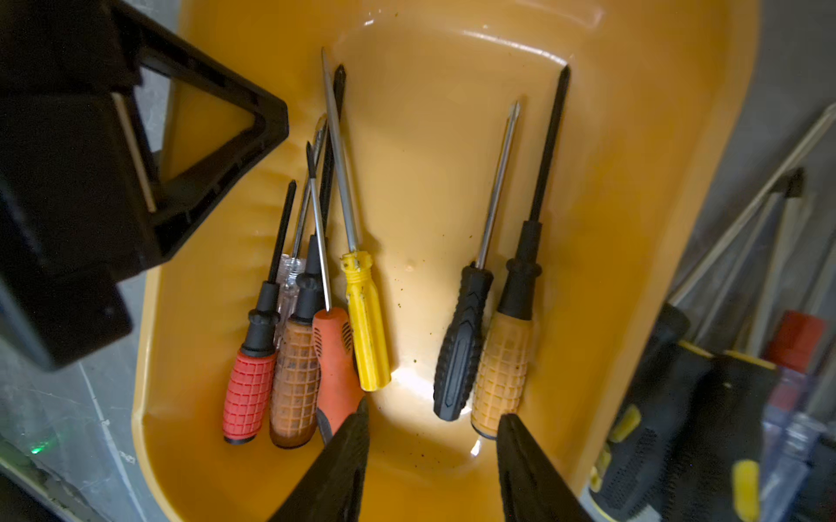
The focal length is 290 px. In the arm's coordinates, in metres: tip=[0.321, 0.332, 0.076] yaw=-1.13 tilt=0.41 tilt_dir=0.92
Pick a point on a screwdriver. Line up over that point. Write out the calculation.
Screwdriver: pixel (457, 365)
Spot straight below the gripper: (443, 364)
Error right in the picture ≈ 0.007 m
Error up in the picture ≈ 0.000 m
Picture right, in the arm's axes = (cos(yaw), sin(yaw)) = (cos(-1.13), sin(-1.13)) = (0.427, -0.904)
Picture up, in the arm's axes = (-sin(yaw), cos(yaw)) = (0.904, 0.427)
Move = error right × picture right + error up × picture up = 0.007 × (0.427, -0.904) + 0.000 × (0.904, 0.427) = (0.003, -0.006) m
Target = tip + move = (0.321, 0.332) + (0.003, -0.006) = (0.324, 0.326) m
Length of the move = √(0.003² + (-0.006)²) = 0.007 m
Already lined up (within 0.02 m)? 0.007 < 0.02, so yes
